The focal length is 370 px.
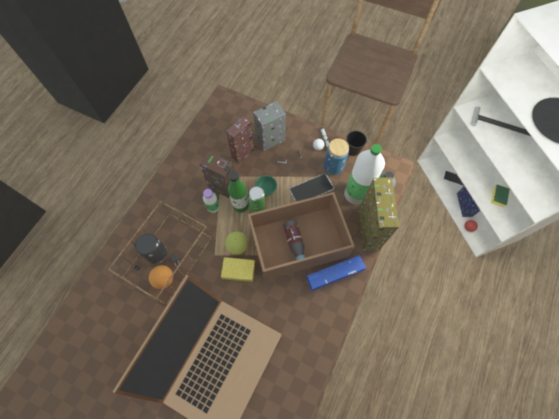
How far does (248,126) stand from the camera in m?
1.290

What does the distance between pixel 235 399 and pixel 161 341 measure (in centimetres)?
28.7

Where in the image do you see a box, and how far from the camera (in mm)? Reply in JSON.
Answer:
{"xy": [335, 273], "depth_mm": 1217}

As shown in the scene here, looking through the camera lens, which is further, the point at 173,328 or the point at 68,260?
the point at 68,260

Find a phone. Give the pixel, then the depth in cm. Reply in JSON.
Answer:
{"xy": [311, 188], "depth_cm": 137.2}

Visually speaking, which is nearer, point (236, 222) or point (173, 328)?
point (173, 328)

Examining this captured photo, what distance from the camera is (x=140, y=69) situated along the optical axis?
2.625m

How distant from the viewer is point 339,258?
49.40 inches

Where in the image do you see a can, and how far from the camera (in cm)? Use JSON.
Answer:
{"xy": [256, 199], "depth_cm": 121.6}

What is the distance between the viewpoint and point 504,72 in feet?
5.394

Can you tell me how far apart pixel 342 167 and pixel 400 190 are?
23.6 cm

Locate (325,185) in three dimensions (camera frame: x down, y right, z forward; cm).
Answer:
(-9.0, 17.4, 137.7)

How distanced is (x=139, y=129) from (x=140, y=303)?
1.628 m

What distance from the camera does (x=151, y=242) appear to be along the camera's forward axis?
118.1 cm

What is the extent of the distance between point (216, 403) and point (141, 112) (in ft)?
6.852

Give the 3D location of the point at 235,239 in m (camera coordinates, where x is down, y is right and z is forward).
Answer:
(0.101, -0.148, 1.225)

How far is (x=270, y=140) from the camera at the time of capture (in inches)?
55.40

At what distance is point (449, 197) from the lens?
90.51 inches

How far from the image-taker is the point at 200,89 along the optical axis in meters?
2.645

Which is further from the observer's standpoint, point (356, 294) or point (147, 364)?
point (356, 294)
